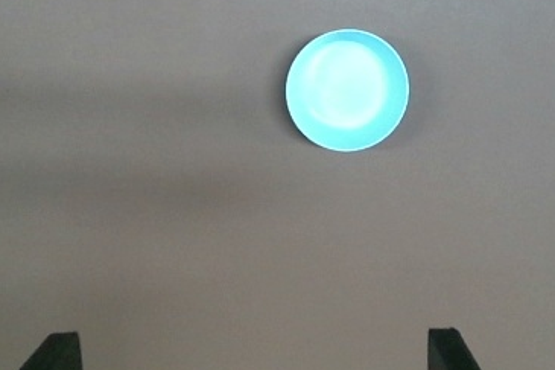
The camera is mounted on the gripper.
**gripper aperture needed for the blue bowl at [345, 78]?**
4.7 in

